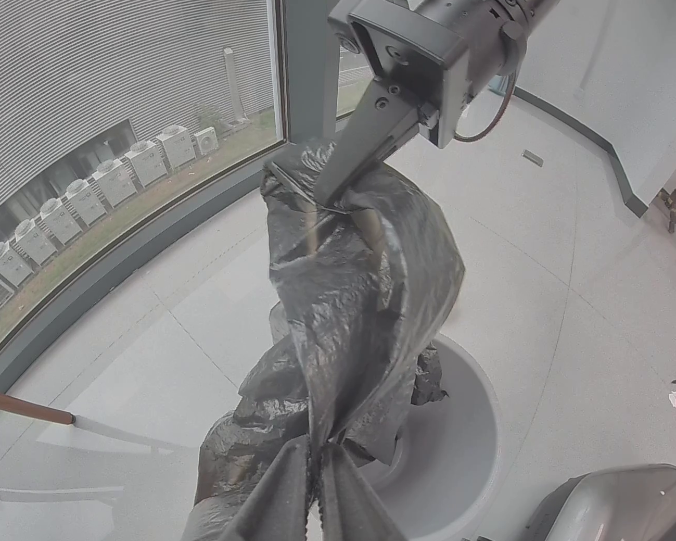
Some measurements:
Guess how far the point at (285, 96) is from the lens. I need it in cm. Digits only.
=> 76.3
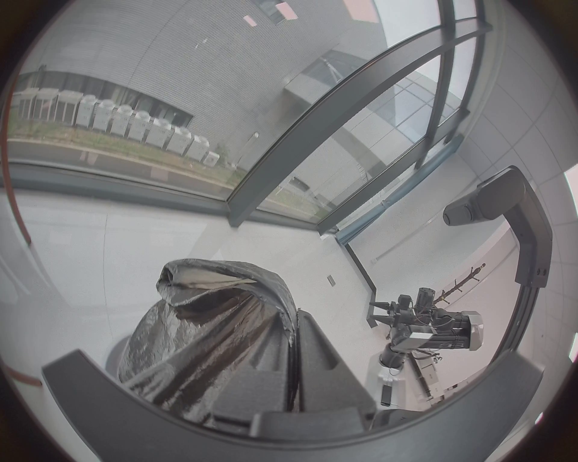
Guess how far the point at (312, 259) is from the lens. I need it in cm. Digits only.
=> 148.3
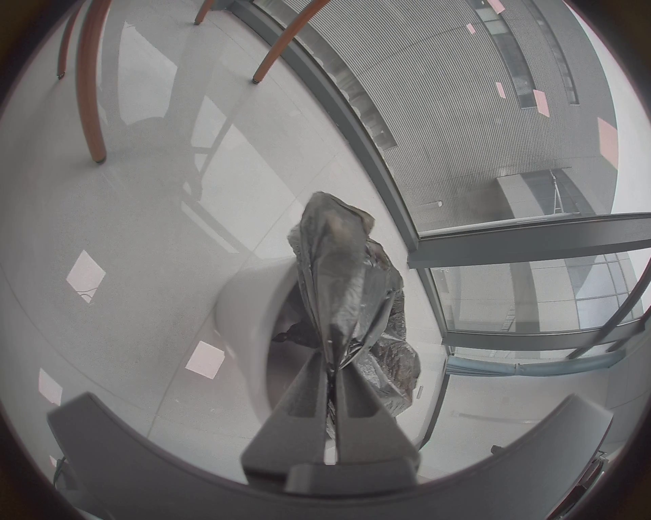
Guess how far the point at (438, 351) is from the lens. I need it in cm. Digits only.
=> 150.9
